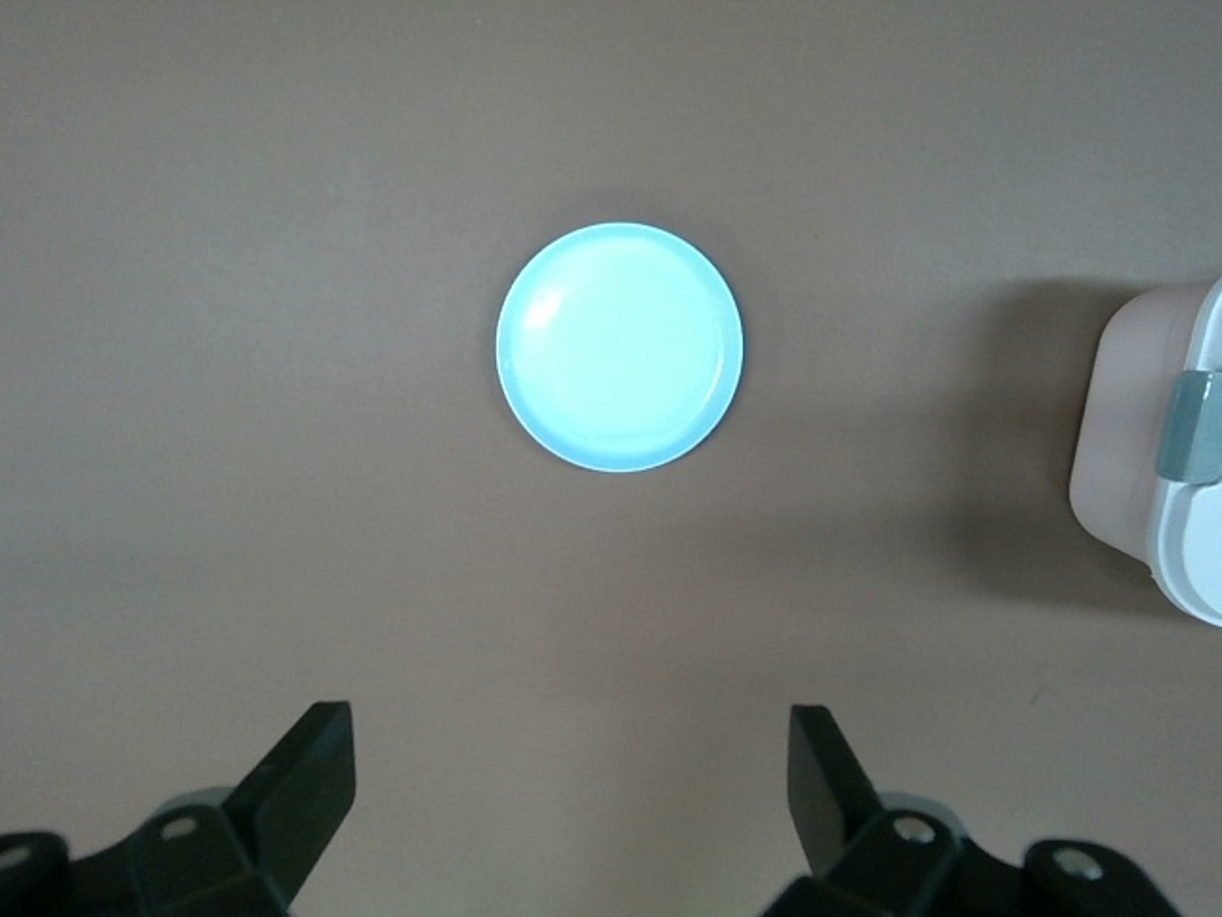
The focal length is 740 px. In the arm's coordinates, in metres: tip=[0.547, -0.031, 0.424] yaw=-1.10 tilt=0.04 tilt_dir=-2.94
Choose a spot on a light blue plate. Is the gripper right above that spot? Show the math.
Light blue plate: at (621, 329)
Going straight down, the gripper lands at: (610, 477)
Offset right in the picture ≈ 0.011 m
Offset up in the picture ≈ 0.117 m
Picture right, in the arm's axes = (cos(yaw), sin(yaw)) = (cos(-1.10), sin(-1.10)) = (0.454, -0.891)
Picture up, in the arm's axes = (-sin(yaw), cos(yaw)) = (0.891, 0.454)
Move = offset right · picture right + offset up · picture up = 0.011 · (0.454, -0.891) + 0.117 · (0.891, 0.454) = (0.109, 0.043) m
Target = tip + move = (0.547, -0.031) + (0.109, 0.043) = (0.656, 0.012) m
Distance to move = √(0.109² + 0.043²) = 0.117 m
Lined up (within 0.02 m)? 0.117 ≥ 0.02, so no
